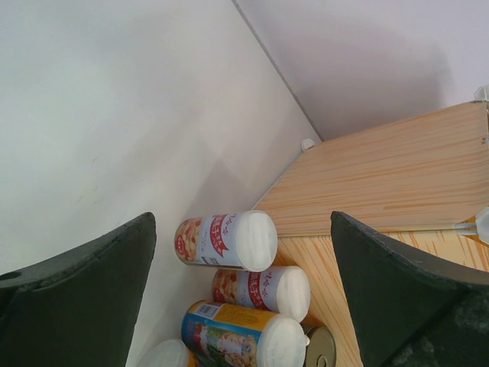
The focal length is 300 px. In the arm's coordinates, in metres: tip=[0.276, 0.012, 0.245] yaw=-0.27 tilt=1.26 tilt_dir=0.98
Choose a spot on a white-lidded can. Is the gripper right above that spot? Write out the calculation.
White-lidded can: pixel (234, 240)
Spot straight below the gripper: (86, 242)
Gap right in the picture ≈ 0.109 m
Gap up in the picture ≈ 0.001 m
Picture right, in the arm's axes = (cos(yaw), sin(yaw)) = (cos(-0.27), sin(-0.27)) = (0.964, -0.267)
Picture up, in the arm's axes = (-sin(yaw), cos(yaw)) = (0.267, 0.964)
Move = gap right × picture right + gap up × picture up = 0.109 × (0.964, -0.267) + 0.001 × (0.267, 0.964) = (0.105, -0.028) m
Goal = tip + move = (0.276, 0.012) + (0.105, -0.028) = (0.381, -0.016) m
Distance to move = √(0.105² + (-0.028)²) = 0.109 m
Lined up (within 0.02 m)? 0.109 ≥ 0.02, so no
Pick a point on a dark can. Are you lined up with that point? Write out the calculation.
Dark can: pixel (322, 348)
Spot straight below the gripper: (86, 242)
Gap right in the picture ≈ 0.278 m
Gap up in the picture ≈ -0.136 m
Picture right, in the arm's axes = (cos(yaw), sin(yaw)) = (cos(-0.27), sin(-0.27)) = (0.964, -0.267)
Picture up, in the arm's axes = (-sin(yaw), cos(yaw)) = (0.267, 0.964)
Move = gap right × picture right + gap up × picture up = 0.278 × (0.964, -0.267) + (-0.136) × (0.267, 0.964) = (0.232, -0.205) m
Goal = tip + move = (0.276, 0.012) + (0.232, -0.205) = (0.508, -0.193) m
Distance to move = √(0.232² + (-0.205)²) = 0.310 m
Lined up (within 0.02 m)? 0.310 ≥ 0.02, so no
